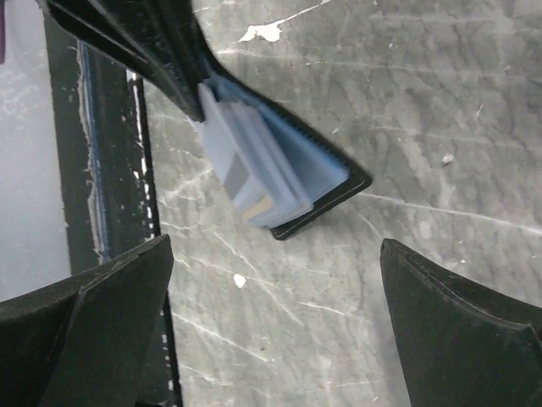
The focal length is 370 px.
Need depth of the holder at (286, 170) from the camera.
approx. 16.4cm
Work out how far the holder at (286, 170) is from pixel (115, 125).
approx. 23.2cm
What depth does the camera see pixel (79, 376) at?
approx. 8.7cm
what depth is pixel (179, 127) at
approx. 29.7cm
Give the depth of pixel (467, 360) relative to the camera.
approx. 7.5cm
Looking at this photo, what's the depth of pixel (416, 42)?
approx. 20.5cm
